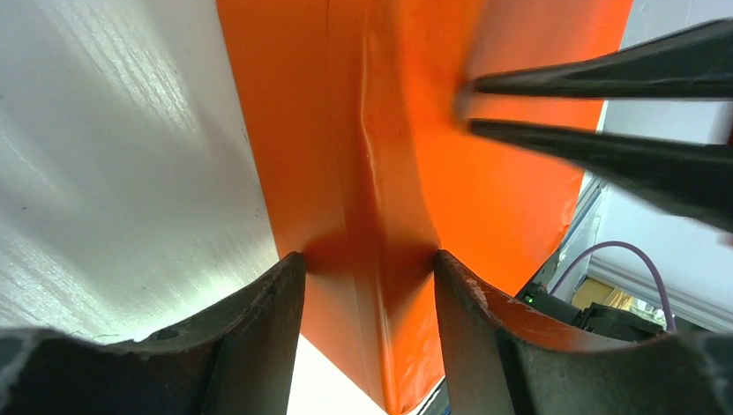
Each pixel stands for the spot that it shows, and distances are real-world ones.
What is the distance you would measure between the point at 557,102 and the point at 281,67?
0.123m

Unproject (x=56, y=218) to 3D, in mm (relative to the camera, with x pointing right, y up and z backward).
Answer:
(-84, -3, -103)

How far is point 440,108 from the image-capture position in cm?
10.8

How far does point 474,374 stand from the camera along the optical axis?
0.088 meters

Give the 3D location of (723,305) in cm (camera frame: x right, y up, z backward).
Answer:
(59.1, -16.2, -61.5)

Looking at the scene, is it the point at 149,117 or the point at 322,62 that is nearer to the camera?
the point at 322,62

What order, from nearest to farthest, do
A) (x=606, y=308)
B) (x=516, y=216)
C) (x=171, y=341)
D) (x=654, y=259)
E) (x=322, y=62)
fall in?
(x=171, y=341), (x=322, y=62), (x=516, y=216), (x=606, y=308), (x=654, y=259)

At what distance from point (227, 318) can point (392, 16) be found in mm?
76

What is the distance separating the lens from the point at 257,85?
11.3 centimetres

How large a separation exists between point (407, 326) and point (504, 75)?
87mm

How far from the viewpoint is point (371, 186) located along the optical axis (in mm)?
101

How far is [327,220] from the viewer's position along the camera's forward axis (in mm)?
115

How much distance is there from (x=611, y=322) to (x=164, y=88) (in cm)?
44.2

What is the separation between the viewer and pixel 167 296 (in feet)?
0.442

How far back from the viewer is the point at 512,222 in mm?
169

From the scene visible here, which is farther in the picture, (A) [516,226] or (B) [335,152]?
(A) [516,226]

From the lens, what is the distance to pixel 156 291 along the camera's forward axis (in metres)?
0.131

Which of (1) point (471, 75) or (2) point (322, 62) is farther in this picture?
(1) point (471, 75)

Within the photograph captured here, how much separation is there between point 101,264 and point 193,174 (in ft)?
0.124

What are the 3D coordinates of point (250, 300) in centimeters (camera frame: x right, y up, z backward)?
(-2.8, -2.3, -9.3)

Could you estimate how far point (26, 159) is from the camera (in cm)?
9.5

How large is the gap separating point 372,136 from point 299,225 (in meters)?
0.048

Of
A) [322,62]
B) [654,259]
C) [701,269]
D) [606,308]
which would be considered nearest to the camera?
[322,62]
